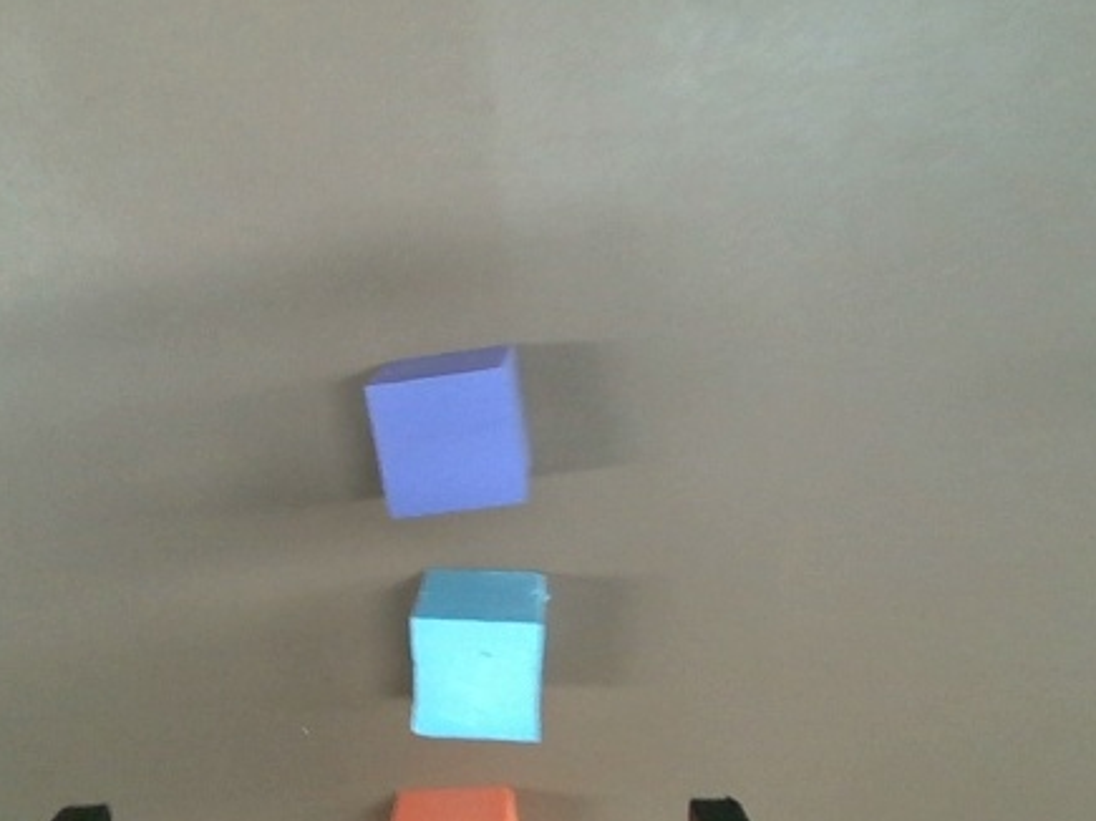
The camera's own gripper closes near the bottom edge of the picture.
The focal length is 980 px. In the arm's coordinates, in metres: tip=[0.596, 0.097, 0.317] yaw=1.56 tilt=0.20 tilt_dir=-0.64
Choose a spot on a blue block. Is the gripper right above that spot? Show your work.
Blue block: pixel (474, 620)
Spot straight below the gripper: (508, 433)
Gap right in the image ≈ -0.016 m
Gap up in the image ≈ -0.090 m
Image right, in the arm's axes = (cos(yaw), sin(yaw)) = (cos(1.56), sin(1.56)) = (0.011, 1.000)
Image up, in the arm's axes = (-sin(yaw), cos(yaw)) = (-1.000, 0.011)
Move = gap right * image right + gap up * image up = -0.016 * (0.011, 1.000) + (-0.090) * (-1.000, 0.011) = (0.090, -0.017) m
New position = tip + move = (0.596, 0.097) + (0.090, -0.017) = (0.686, 0.080) m
Length of the move = sqrt(0.090^2 + (-0.017)^2) = 0.092 m
Lined up (within 0.02 m)? 0.092 >= 0.02, so no
